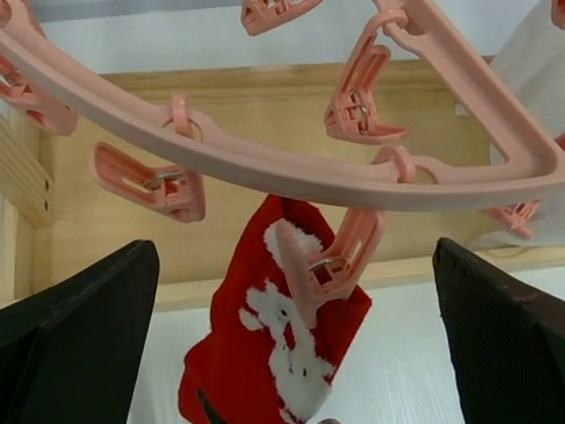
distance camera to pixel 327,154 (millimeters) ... 579
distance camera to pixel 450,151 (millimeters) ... 596
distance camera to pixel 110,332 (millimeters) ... 117
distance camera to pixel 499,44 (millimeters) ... 660
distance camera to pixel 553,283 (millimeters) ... 563
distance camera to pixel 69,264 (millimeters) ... 515
